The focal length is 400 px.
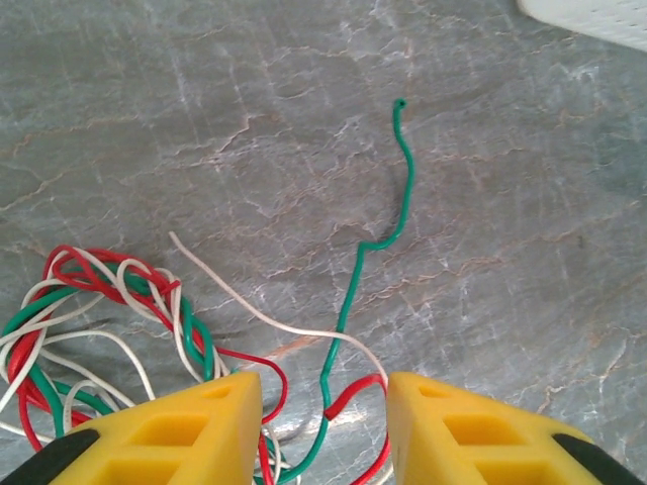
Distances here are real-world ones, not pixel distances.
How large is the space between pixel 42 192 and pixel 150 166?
0.036 metres

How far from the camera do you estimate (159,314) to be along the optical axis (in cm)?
13.8

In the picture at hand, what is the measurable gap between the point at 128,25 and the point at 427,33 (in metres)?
0.135

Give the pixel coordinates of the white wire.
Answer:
(265, 318)

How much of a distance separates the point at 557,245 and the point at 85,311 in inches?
9.57

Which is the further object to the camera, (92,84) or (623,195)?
(623,195)

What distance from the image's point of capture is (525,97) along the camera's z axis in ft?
0.722

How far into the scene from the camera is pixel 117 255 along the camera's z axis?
0.140m

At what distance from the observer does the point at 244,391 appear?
0.079 meters

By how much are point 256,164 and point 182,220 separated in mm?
37

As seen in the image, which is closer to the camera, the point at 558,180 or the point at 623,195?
the point at 558,180

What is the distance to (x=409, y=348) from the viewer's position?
19.4cm

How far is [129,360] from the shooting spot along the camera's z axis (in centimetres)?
14.7

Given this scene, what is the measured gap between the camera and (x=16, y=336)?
12.6 centimetres

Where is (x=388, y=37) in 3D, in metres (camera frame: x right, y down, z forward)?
(0.033, -0.097, 0.186)

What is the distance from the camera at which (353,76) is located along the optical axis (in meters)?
0.180

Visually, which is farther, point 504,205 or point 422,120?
point 504,205

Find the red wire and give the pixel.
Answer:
[345, 396]

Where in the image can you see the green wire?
(404, 210)

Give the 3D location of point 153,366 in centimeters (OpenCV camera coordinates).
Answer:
(-6.3, 4.7, 15.0)
